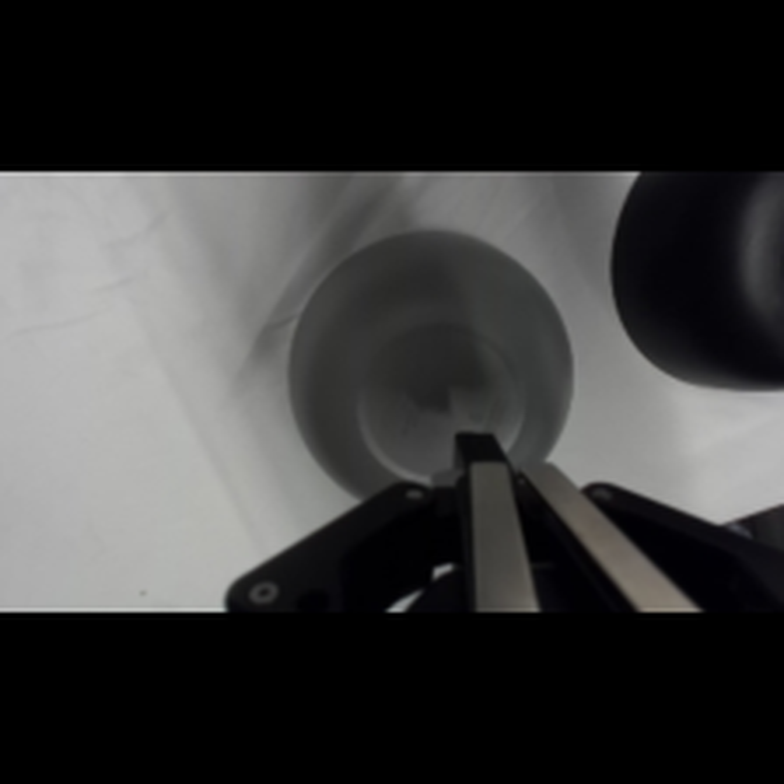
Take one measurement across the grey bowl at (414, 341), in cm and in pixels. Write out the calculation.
Physical span ≈ 15.8 cm
Edges: (291, 384), (566, 329)
Span in the image = sqrt((566 - 291)^2 + (384 - 329)^2) = 280 px
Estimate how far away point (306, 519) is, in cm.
29.5
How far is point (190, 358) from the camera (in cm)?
26.3
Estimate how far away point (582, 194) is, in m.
0.25
